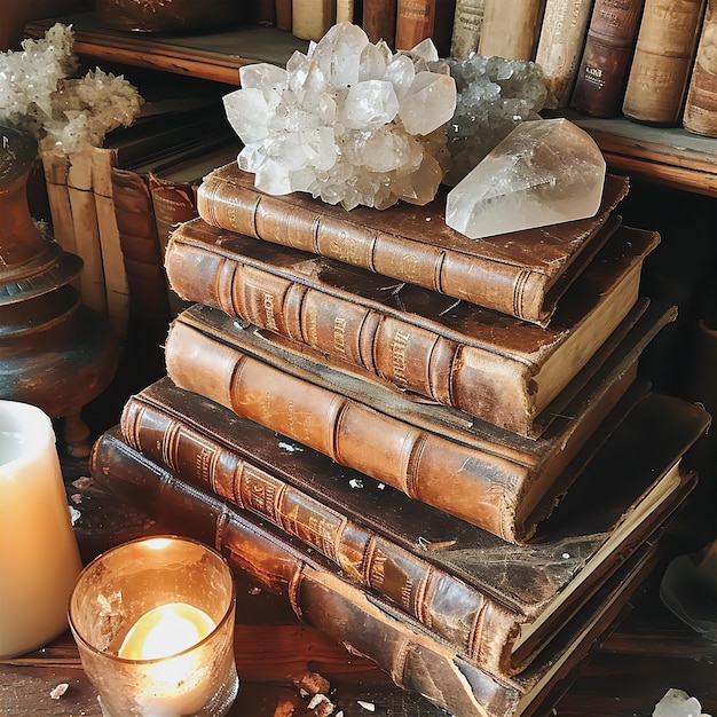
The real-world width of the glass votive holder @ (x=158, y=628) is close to 7 cm.
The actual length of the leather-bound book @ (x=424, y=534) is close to 22 cm.
